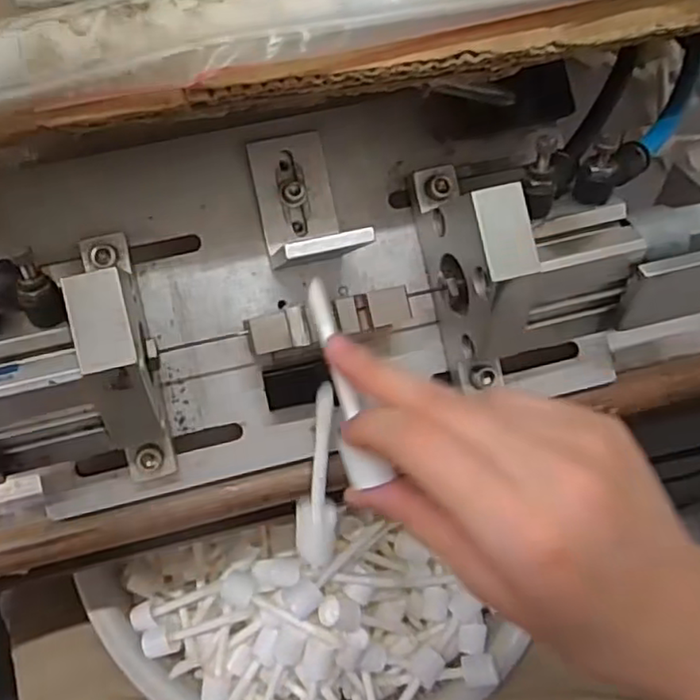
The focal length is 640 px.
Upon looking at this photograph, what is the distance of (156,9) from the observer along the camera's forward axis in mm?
191

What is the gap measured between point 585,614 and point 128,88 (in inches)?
8.20

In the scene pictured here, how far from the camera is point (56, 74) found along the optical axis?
185mm

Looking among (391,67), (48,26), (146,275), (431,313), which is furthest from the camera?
(431,313)

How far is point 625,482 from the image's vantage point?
214mm

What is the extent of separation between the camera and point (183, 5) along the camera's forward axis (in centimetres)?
19.2

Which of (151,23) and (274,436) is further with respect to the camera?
(274,436)

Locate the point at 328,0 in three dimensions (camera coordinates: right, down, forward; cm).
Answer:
(-0.8, -11.5, 19.9)

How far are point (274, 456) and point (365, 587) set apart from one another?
0.560 feet

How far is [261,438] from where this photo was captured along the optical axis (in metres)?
0.30

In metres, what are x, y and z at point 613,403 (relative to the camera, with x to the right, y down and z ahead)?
(0.129, 0.024, 0.346)

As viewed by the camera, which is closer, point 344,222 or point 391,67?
point 391,67

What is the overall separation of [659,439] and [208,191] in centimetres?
39.3

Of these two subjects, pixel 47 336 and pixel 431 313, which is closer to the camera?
pixel 47 336

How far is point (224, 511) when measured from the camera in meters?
0.31

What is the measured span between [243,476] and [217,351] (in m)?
0.06

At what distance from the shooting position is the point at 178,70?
188 mm

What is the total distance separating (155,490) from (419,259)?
16.5 centimetres

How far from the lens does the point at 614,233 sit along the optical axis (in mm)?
266

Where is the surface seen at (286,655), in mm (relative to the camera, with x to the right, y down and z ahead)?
(-44, 190, 423)

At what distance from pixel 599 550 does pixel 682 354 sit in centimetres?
20.4

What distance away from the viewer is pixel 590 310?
29.1 cm

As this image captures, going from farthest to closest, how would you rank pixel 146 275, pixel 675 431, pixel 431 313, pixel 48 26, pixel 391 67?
pixel 675 431 → pixel 431 313 → pixel 146 275 → pixel 391 67 → pixel 48 26
